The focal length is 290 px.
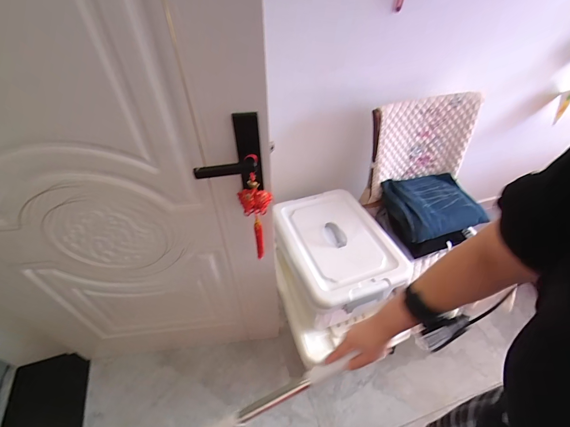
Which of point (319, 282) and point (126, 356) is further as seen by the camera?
point (126, 356)

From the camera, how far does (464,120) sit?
1.01m

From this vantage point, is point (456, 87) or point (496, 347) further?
point (456, 87)

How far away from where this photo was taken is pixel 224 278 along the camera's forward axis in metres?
0.90

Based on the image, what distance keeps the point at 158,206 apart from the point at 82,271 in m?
0.33

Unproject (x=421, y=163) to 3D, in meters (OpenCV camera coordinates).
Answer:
(0.498, -0.182, 1.069)

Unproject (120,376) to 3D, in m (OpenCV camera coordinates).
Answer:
(-0.649, 0.643, 1.155)

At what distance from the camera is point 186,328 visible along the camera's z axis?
3.603 ft

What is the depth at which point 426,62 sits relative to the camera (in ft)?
3.72

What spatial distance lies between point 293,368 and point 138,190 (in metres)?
0.94

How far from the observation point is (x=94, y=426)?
3.431ft

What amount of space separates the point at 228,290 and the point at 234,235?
293mm

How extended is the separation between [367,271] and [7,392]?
1.38 meters

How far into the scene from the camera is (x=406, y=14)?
0.85m

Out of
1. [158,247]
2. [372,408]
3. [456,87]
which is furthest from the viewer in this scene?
[456,87]

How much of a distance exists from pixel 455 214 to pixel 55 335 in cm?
143.1

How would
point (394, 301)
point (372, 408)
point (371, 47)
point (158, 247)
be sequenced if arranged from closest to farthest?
point (394, 301)
point (158, 247)
point (371, 47)
point (372, 408)

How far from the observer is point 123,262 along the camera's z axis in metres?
0.77

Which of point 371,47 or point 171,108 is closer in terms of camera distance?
point 171,108

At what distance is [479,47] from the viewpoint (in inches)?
45.63

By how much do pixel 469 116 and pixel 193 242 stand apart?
99.2 cm

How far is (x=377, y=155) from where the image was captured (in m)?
0.98

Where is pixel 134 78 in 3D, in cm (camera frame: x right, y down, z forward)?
(-23.3, -21.0, 45.6)
